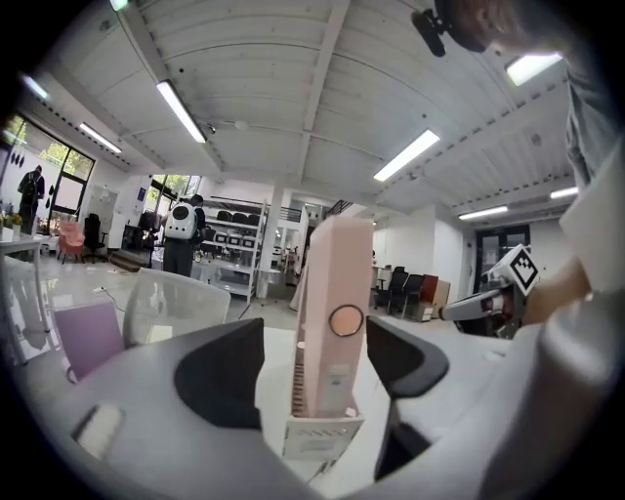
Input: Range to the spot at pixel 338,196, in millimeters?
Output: 3545 millimeters from the camera.
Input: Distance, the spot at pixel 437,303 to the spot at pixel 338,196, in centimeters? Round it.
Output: Close to 373 centimeters.
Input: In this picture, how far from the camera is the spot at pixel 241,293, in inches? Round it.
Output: About 100 inches.
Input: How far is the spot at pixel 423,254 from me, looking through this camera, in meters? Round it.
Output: I'd say 3.42 meters.
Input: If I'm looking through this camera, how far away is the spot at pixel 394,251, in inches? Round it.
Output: Around 175 inches.
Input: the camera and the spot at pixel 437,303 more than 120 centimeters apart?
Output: yes
